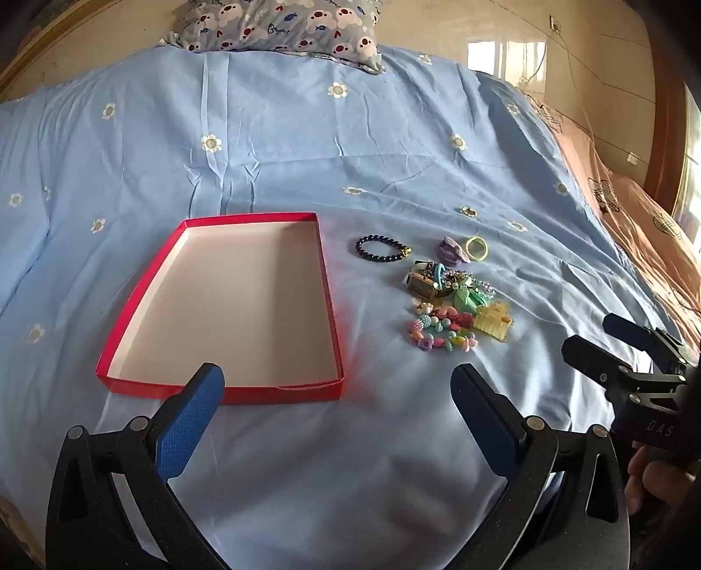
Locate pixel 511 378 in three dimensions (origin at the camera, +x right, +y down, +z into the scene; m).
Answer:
(0.146, 0.075, 0.185)

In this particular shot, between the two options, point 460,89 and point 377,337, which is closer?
point 377,337

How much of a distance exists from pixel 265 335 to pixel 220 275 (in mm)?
117

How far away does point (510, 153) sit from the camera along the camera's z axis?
1.909 feet

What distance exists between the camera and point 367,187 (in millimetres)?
517

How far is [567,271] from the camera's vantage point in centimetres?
32.2

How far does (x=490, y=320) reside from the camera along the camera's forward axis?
0.744 ft

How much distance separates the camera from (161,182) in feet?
1.51

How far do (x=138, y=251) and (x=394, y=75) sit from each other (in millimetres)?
709

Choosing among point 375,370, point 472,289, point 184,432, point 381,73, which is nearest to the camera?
point 184,432

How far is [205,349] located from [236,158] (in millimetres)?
441

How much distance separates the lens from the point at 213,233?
1.241ft

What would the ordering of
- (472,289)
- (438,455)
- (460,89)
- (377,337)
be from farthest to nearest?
(460,89) > (472,289) > (377,337) > (438,455)

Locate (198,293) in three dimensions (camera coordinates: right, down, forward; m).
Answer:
(-0.158, 0.005, 0.278)

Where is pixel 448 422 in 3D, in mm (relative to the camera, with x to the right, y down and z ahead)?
(77, 93, 161)

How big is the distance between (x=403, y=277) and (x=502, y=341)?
0.454 ft

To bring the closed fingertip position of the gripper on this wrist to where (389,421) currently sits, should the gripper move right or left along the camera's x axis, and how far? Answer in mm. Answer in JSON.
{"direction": "right", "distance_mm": 36}

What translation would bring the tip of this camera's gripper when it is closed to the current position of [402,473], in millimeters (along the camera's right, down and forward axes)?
(40, 80, 5)

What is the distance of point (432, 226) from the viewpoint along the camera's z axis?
38.8 centimetres

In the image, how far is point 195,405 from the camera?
77 millimetres

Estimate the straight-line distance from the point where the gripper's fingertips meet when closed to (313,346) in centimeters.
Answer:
10.5

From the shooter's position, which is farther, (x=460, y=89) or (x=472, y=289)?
(x=460, y=89)

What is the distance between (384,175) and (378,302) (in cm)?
36.9

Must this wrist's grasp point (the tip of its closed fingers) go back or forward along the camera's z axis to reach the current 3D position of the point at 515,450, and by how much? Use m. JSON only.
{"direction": "back", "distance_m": 0.077}

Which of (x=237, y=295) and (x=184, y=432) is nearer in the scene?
(x=184, y=432)

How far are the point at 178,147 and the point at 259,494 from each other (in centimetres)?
61.5

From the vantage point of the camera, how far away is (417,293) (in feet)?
0.96
